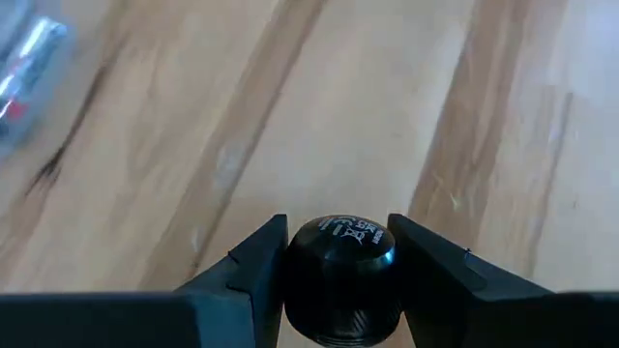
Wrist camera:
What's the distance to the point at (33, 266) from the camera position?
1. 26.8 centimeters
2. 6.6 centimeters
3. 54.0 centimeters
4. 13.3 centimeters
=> 4
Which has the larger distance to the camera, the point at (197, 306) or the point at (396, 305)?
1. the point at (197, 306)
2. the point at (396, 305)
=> 2
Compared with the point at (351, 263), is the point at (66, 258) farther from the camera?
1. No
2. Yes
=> 2
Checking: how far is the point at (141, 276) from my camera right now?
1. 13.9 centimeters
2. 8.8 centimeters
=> 1
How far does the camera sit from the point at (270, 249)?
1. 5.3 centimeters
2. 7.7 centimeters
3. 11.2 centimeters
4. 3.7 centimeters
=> 2
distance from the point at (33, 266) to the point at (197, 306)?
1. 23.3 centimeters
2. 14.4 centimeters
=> 2
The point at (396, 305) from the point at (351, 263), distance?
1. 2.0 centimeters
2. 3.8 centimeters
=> 1
